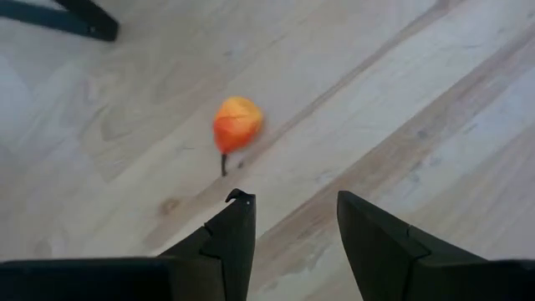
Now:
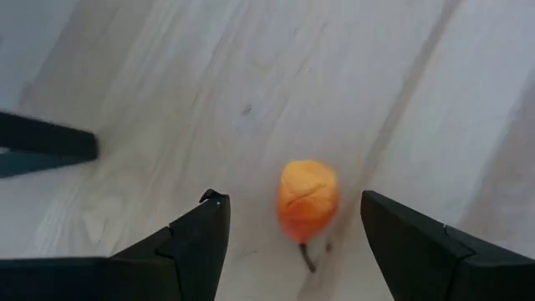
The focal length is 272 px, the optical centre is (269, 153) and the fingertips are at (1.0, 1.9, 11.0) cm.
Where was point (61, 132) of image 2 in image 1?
[97, 11]
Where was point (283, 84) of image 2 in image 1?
[260, 47]
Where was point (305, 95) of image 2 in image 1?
[270, 60]
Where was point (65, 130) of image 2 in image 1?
[101, 12]
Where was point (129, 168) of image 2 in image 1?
[132, 59]
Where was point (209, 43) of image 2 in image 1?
out of view
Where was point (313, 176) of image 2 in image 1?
[244, 109]
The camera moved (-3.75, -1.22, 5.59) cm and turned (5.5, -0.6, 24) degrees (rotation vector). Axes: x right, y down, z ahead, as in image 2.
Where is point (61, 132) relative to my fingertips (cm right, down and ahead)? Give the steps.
In image 1: (97, 11)
Lens distortion: small, but the shift is too small to rely on once the turn is undone
Depth ≈ 12.8 cm
Right of the camera ≈ -10.0 cm
Down from the camera ≈ -1.0 cm
Offset = (right, down, depth) − fingertips = (-10.0, -1.0, 12.8) − (1.0, 1.9, 11.0) = (-11.0, -2.9, 1.8) cm
Would the fingertips close on that exact spot? no
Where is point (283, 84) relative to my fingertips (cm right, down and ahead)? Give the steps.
In image 1: (260, 47)
Lens distortion: small
Corrected for the turn = (260, 47) rotated by (-5.5, 0.6, -24) degrees = (227, 87)
Disparity in x = 227 − 283 = -56 px
Pixels from centre = 227 − 269 = -42 px
Depth = (focal length × move right − pixels from centre × move ahead) / disparity = (272 × (-3.75) − (-42) × 5.59) / (-56) = (-1020 − (-234.78)) / (-56) = -785.22 / (-56) = 14.0 cm
Right of the camera = (x − centre x) × depth / focal length = (283 − 269) × 14.0 / 272 = 0.7 cm
Down from the camera = (y − centre y) × depth / focal length = (84 − 153) × 14.0 / 272 = -3.6 cm
Offset = (right, down, depth) − fingertips = (0.7, -3.6, 14.0) − (1.0, 1.9, 11.0) = (-0.3, -5.5, 3.0) cm
Would the fingertips close on that exact spot? no
